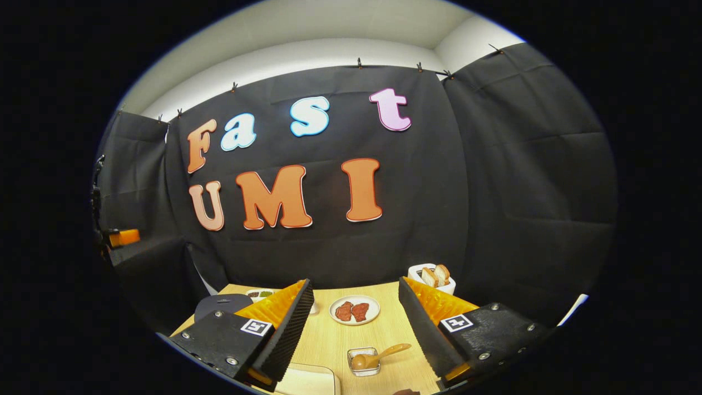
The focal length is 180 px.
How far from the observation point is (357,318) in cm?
51.3

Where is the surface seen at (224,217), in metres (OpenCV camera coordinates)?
(-0.681, 0.118, 0.771)

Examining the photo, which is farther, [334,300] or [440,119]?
[440,119]

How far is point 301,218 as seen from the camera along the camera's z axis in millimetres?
779

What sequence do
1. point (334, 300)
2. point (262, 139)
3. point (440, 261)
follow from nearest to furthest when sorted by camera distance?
1. point (334, 300)
2. point (262, 139)
3. point (440, 261)

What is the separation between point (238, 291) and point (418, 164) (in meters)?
1.229

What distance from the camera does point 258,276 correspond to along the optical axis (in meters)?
0.807

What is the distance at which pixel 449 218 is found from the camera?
2.660 feet

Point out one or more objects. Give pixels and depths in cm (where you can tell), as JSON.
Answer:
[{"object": "cooker", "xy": [222, 304], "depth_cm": 34.9}, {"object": "small wire chopstick holder", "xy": [355, 369]}, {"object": "beige rice box", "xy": [306, 382]}]

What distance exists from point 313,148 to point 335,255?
0.574m

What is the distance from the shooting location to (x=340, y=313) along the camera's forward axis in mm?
554

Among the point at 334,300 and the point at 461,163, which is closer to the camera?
the point at 334,300

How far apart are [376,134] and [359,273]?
0.768 m

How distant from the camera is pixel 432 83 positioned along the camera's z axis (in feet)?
2.418

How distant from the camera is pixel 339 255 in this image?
2.635 feet

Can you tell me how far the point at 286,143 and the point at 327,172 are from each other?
0.827 feet

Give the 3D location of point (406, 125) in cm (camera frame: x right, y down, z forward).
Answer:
(26.9, -39.8, 76.6)

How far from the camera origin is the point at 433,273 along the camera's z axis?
48.5 cm
